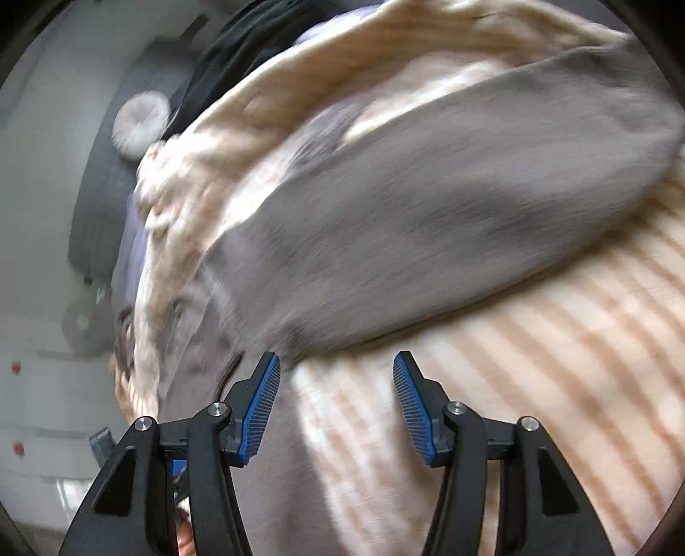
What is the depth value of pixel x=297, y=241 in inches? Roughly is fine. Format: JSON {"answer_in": 7}
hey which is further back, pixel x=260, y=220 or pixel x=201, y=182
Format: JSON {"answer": "pixel x=201, y=182"}
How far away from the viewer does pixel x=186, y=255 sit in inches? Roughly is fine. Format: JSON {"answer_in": 12}
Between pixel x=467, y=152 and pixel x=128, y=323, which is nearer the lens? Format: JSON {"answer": "pixel x=467, y=152"}
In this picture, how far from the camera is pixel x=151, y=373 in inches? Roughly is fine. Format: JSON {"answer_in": 17}
